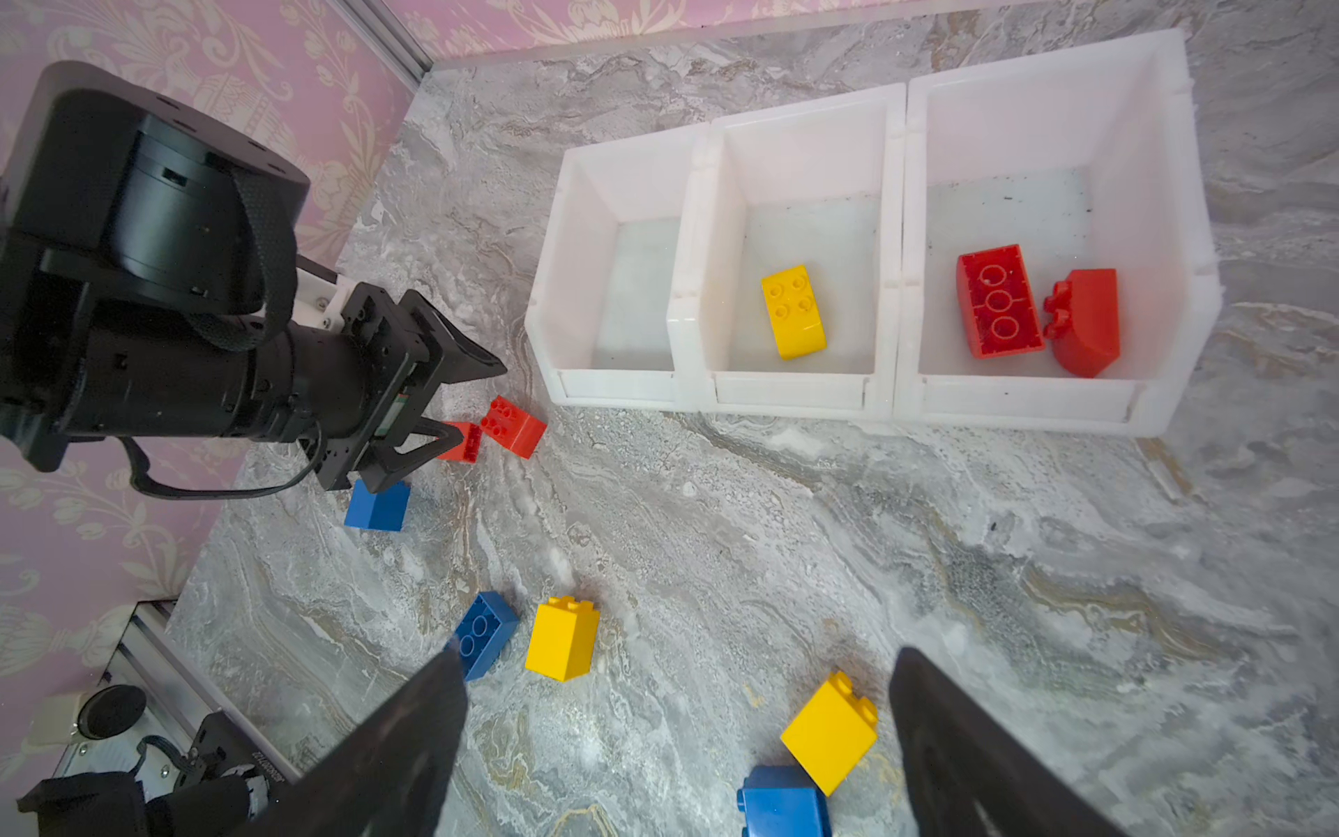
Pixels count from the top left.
To reach the red slope-topped plastic brick seen at (x=1083, y=323), the yellow round-ended plastic brick seen at (x=793, y=311) would have to move horizontally in the image, toward the right.
The yellow round-ended plastic brick seen at (x=793, y=311) lies, in relation to the long red plastic brick seen at (x=999, y=300), on the left side of it in the image.
